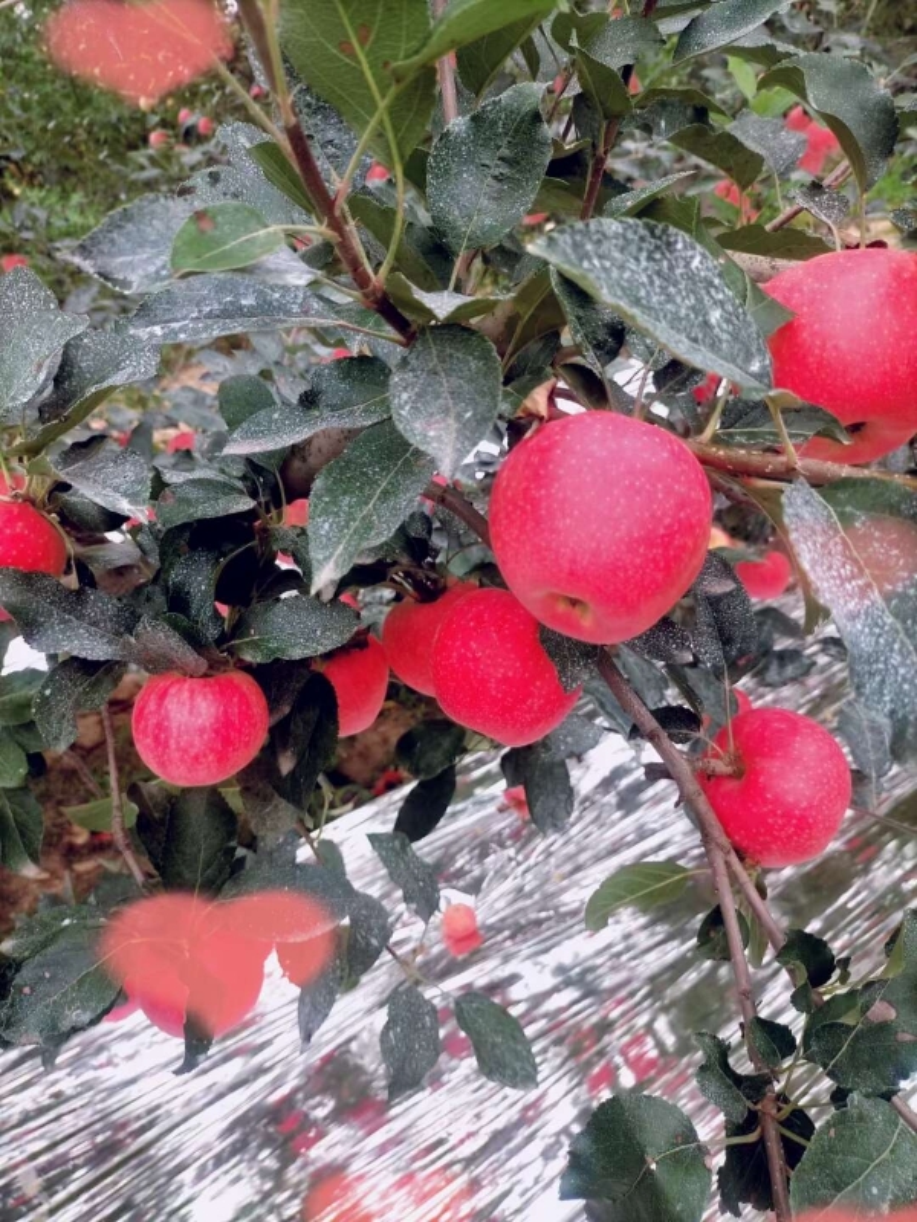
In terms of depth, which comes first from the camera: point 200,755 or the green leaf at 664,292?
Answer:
The green leaf at 664,292.
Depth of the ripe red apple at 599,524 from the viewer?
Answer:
0.407 m.
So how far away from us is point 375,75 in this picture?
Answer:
0.374 m.
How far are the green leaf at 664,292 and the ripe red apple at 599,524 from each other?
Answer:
0.077 m.
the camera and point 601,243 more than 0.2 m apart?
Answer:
Yep.
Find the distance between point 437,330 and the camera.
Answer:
0.424 m.
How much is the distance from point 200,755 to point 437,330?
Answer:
0.217 m.
